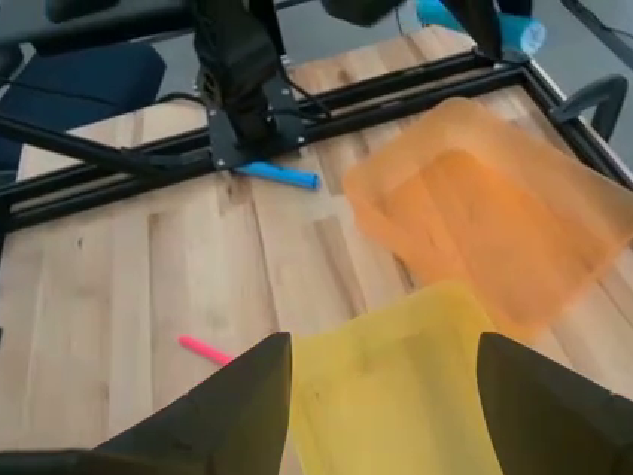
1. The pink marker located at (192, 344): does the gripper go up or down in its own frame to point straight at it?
Down.
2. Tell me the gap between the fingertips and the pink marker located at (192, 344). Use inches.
Around 16.9 inches.
